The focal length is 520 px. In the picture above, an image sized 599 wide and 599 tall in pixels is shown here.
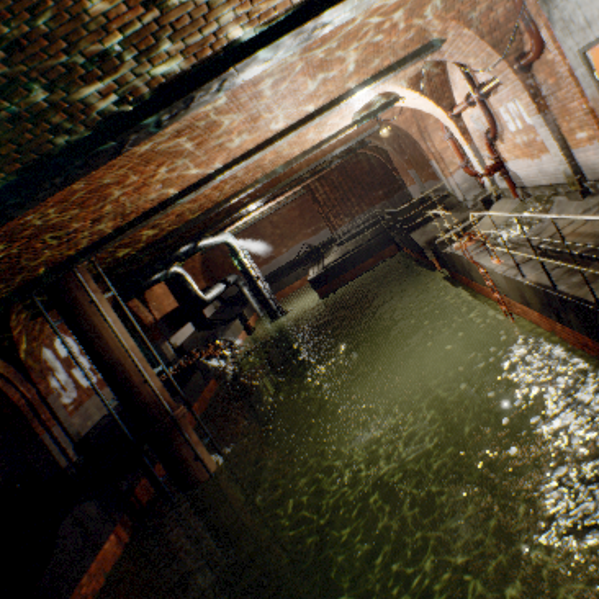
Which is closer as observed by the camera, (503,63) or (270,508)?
(503,63)

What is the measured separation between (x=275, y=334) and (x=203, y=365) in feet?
45.7

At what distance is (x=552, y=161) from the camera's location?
33.5 feet

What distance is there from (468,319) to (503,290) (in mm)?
8523

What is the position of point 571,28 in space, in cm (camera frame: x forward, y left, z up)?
(701, -402, 399)

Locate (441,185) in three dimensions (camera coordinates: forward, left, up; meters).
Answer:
(20.72, -5.87, 4.71)

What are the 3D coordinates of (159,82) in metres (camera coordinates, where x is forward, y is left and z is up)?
(4.46, 1.17, 1.86)

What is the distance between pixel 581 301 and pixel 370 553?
32.6 ft

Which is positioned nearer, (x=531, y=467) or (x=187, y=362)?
(x=531, y=467)

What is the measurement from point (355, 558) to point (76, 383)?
401 inches

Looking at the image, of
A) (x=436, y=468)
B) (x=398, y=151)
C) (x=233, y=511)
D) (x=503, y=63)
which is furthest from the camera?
(x=398, y=151)

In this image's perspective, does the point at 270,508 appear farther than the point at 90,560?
Yes

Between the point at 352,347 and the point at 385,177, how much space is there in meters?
9.63

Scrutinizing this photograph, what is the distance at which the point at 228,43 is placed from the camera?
439 centimetres

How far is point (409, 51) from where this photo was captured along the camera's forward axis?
29.4ft

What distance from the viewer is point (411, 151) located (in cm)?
2224

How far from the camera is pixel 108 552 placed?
1175 centimetres

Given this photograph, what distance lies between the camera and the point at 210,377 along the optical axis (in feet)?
71.0

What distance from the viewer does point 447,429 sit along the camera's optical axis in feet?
54.6

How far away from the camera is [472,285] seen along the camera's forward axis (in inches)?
541

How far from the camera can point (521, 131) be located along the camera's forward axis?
35.4ft

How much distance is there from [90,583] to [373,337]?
19007 millimetres

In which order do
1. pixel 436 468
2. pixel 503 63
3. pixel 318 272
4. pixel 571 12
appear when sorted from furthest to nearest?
1. pixel 318 272
2. pixel 436 468
3. pixel 503 63
4. pixel 571 12
